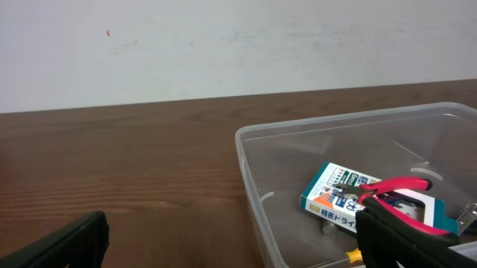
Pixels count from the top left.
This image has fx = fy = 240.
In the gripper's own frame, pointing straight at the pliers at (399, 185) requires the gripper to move down.
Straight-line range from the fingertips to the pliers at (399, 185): 0.257 m.
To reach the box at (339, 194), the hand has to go right.
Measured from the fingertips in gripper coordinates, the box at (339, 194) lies 0.113 m right, 0.110 m down and 0.146 m forward.
